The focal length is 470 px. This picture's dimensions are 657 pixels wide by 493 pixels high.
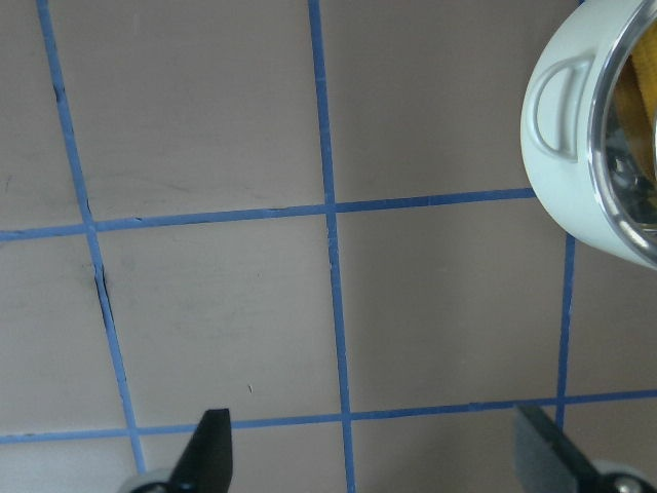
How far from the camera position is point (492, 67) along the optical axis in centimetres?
43.5

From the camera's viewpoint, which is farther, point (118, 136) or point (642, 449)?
point (642, 449)

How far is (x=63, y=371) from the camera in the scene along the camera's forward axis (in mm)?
509

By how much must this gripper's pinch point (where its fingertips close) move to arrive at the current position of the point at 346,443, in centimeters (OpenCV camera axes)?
(0.3, 16.5, 37.6)

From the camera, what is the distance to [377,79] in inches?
17.17

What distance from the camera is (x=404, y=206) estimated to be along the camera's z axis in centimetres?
46.7

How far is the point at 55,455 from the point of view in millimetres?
537

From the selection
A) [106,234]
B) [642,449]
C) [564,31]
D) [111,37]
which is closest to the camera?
[564,31]

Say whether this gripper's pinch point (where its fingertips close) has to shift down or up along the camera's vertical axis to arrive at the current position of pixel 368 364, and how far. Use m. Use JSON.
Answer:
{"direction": "down", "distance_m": 0.069}

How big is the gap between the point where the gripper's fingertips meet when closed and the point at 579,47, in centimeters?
32.5

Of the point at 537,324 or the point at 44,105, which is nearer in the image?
the point at 44,105

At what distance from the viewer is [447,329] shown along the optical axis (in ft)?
1.65

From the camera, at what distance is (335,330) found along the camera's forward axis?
1.640 feet

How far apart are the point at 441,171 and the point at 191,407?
36.7 cm

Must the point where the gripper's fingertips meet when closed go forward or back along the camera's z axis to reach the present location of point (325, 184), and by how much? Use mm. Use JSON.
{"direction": "forward", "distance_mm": 300}

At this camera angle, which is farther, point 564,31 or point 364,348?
point 364,348

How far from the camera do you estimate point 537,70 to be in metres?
0.41

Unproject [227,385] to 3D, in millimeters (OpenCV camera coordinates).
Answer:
(-115, 152, 516)

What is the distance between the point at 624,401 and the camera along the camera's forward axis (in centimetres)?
52.7

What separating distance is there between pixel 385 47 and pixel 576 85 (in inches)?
6.69

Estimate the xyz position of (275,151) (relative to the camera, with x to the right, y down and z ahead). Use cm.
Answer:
(-5.5, -9.0, 45.2)

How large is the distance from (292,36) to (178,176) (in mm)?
168

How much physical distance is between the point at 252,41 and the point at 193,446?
386mm

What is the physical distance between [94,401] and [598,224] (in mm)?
523

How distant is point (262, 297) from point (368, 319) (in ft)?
0.37

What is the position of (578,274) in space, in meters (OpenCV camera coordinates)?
(0.252, 0.030, 0.487)

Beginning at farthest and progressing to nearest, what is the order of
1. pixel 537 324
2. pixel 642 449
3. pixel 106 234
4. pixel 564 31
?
1. pixel 642 449
2. pixel 537 324
3. pixel 106 234
4. pixel 564 31
